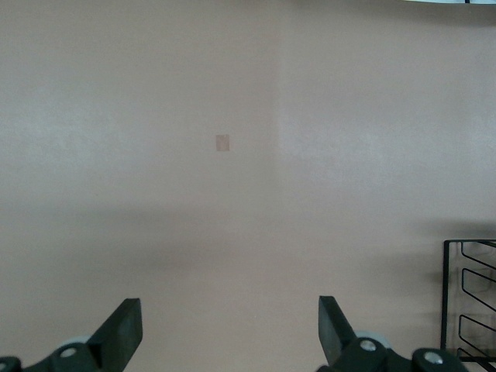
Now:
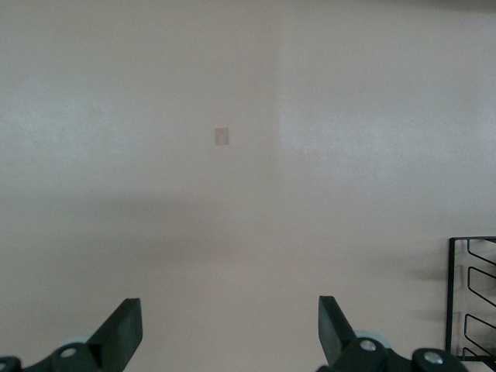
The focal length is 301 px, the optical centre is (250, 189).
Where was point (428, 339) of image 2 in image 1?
[424, 340]
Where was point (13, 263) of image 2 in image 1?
[19, 265]
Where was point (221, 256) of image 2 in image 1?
[221, 258]
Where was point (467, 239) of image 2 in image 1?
[461, 242]
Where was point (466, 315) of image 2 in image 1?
[461, 316]
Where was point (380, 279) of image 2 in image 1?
[376, 281]
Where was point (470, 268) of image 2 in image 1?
[463, 270]
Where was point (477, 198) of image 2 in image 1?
[469, 201]
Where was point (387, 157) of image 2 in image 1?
[381, 163]
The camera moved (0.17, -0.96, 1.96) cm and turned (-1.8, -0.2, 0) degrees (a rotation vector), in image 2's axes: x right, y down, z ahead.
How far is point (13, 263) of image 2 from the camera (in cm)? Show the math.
In image 1: (19, 265)
Lens distortion: small
Without the rotation = (19, 265) rotated by (1.8, 0.2, 0) degrees = (22, 255)
Disparity in x = 22 − 13 = 9 px, too small to triangulate
Estimated depth ≈ 54.6 cm
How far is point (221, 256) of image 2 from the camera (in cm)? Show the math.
In image 1: (221, 258)
Lens distortion: small
Without the rotation = (221, 258) rotated by (1.8, 0.2, 0) degrees = (222, 248)
Disparity in y = 248 − 256 = -8 px, too small to triangulate
Estimated depth ≈ 54.4 cm
